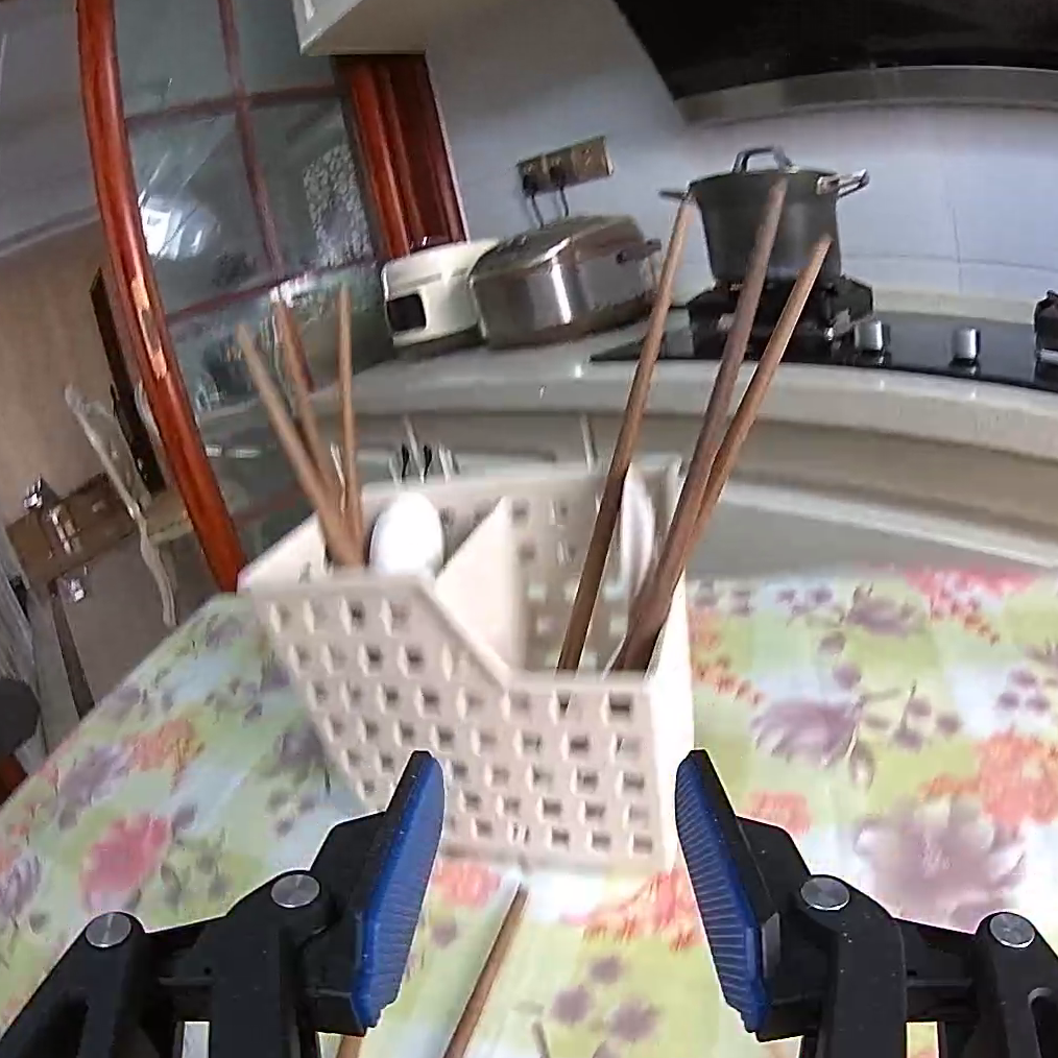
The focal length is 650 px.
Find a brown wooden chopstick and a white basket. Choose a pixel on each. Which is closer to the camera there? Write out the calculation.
Brown wooden chopstick: pixel (583, 604), depth ≈ 24.4 cm
White basket: pixel (560, 764), depth ≈ 22.1 cm
Comparison: 22.1 < 24.4
Closer: white basket
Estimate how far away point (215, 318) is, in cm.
118.3
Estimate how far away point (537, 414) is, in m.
0.804
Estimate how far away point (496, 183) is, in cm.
129.6
